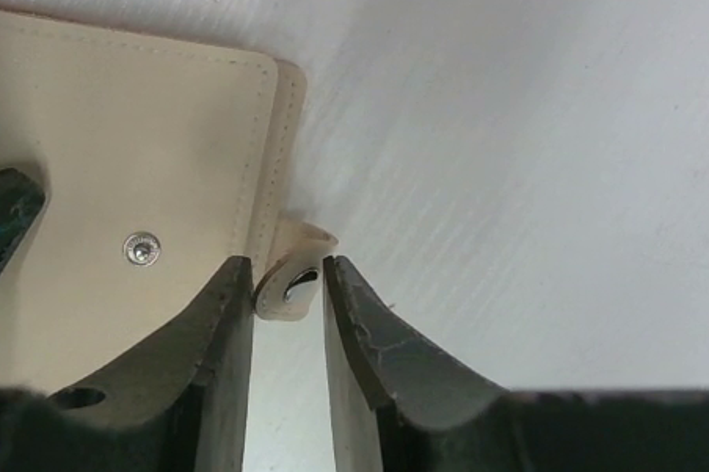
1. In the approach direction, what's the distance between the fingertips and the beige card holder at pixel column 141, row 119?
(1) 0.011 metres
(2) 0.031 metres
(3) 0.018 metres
(2)
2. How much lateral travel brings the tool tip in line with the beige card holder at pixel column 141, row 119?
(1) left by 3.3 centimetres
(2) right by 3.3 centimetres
(1)
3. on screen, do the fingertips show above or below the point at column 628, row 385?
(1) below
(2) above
(2)
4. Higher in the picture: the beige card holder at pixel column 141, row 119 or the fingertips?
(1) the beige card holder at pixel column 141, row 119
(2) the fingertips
(1)
